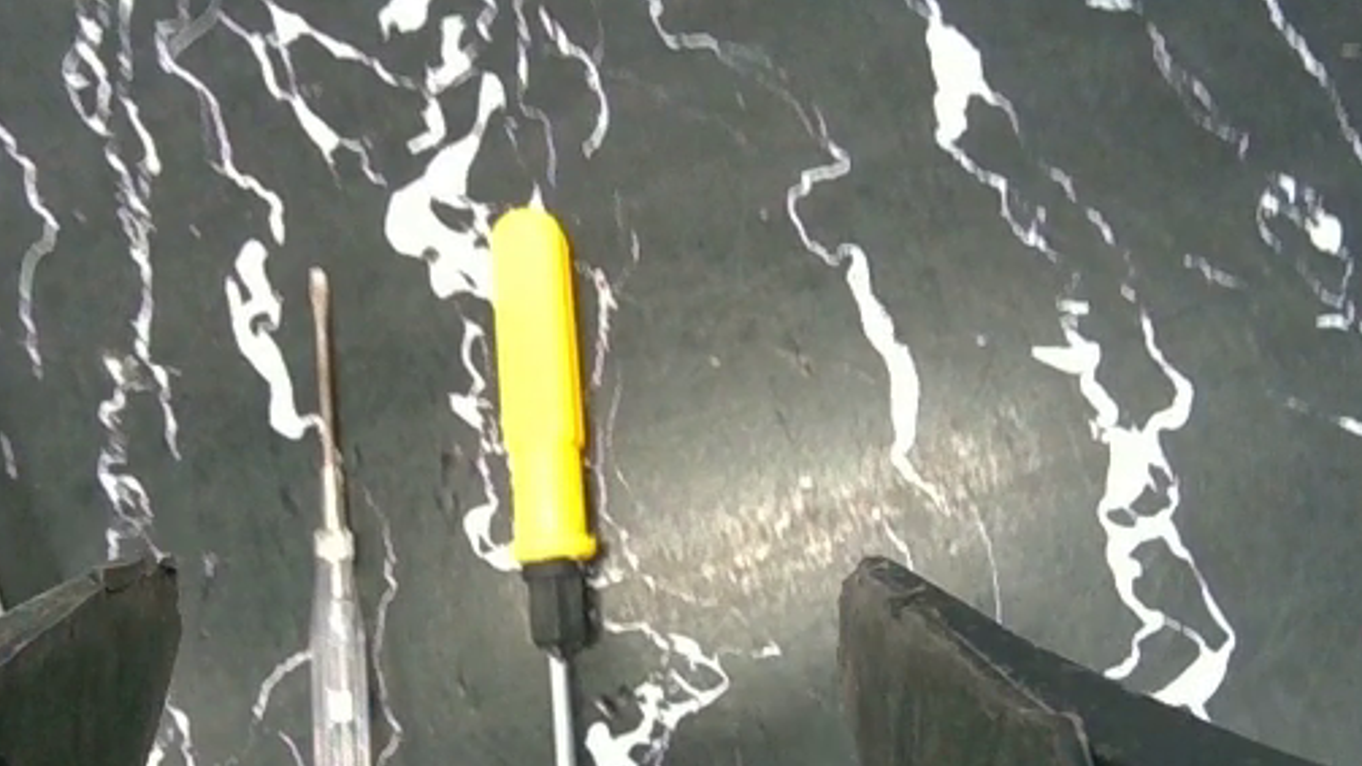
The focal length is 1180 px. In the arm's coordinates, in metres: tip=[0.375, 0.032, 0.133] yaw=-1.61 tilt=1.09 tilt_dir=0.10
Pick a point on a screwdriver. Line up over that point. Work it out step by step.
Screwdriver: at (537, 350)
Going straight down, the gripper lands at: (655, 620)
Offset right in the picture ~ -0.022 m
Offset up in the picture ~ 0.060 m
Picture right, in the arm's axes = (cos(yaw), sin(yaw)) = (cos(-1.61), sin(-1.61)) = (-0.039, -0.999)
Picture up, in the arm's axes = (-sin(yaw), cos(yaw)) = (0.999, -0.039)
Move = offset right * picture right + offset up * picture up = -0.022 * (-0.039, -0.999) + 0.060 * (0.999, -0.039) = (0.061, 0.020) m
New position = tip + move = (0.375, 0.032) + (0.061, 0.020) = (0.436, 0.052) m
Length of the move = sqrt(0.061**2 + 0.020**2) = 0.064 m
Already lined up (within 0.02 m)? 0.064 >= 0.02, so no
